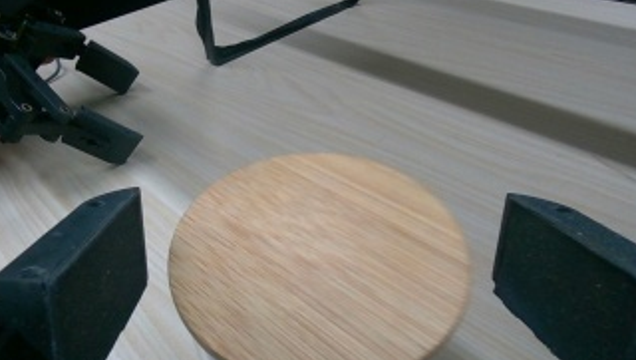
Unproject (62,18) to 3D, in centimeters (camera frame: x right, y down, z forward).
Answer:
(-18.3, -11.6, 29.4)

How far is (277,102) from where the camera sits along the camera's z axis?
31.5 cm

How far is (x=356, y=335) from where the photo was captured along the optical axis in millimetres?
82

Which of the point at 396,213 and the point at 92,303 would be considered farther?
the point at 396,213

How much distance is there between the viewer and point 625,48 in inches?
15.27

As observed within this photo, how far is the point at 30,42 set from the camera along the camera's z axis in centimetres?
25.4

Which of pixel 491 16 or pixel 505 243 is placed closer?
pixel 505 243

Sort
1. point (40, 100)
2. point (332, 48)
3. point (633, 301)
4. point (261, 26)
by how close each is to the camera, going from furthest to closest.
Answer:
1. point (261, 26)
2. point (332, 48)
3. point (40, 100)
4. point (633, 301)

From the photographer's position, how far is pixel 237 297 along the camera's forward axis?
87 mm

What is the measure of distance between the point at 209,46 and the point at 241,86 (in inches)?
1.91

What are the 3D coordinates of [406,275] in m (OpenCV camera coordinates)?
(0.018, 0.020, 0.092)

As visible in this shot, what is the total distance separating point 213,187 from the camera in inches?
4.43

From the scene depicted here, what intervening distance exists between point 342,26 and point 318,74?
10.3 cm

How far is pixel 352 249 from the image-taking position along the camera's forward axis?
0.319ft

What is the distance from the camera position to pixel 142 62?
366 mm

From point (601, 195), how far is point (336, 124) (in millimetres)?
154

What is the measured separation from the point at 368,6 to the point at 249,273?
43.2 centimetres

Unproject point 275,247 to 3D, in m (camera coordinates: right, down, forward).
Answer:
(-0.010, 0.015, 0.097)

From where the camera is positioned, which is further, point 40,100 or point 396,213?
point 40,100

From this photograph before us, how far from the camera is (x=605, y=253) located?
0.074 m

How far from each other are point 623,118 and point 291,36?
266 mm

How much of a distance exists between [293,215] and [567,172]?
21.3 centimetres

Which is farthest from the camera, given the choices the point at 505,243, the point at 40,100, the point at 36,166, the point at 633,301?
the point at 36,166
